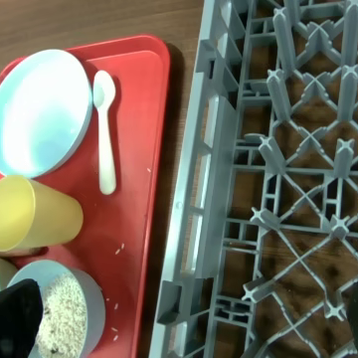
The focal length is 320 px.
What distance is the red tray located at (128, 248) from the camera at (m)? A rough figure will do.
0.36

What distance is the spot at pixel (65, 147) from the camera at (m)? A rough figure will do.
0.42

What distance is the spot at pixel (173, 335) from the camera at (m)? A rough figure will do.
0.25

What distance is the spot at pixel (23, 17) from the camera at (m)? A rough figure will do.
0.54

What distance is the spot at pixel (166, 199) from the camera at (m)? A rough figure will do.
0.35

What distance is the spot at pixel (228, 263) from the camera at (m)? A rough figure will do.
0.30

